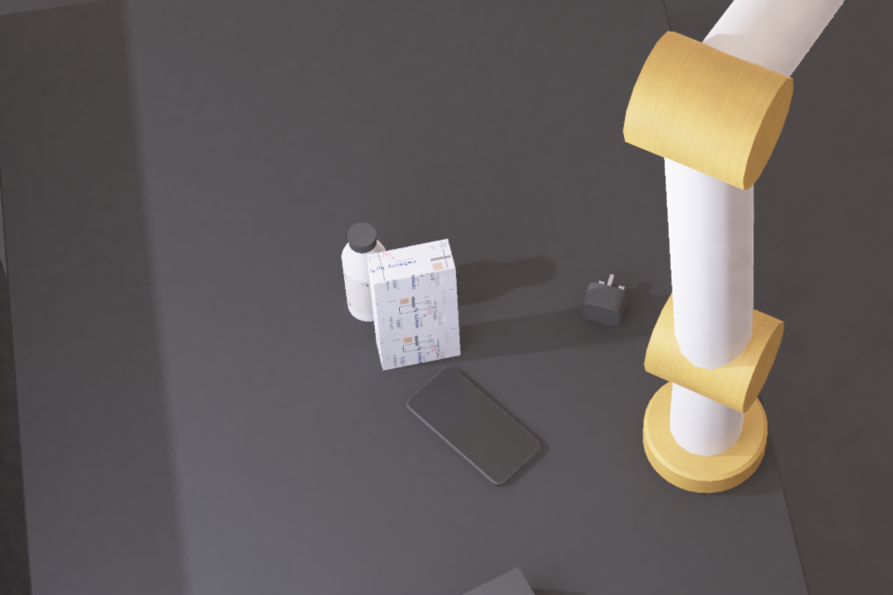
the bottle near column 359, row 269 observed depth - 2.7 m.
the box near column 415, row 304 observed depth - 2.7 m.
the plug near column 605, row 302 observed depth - 2.8 m.
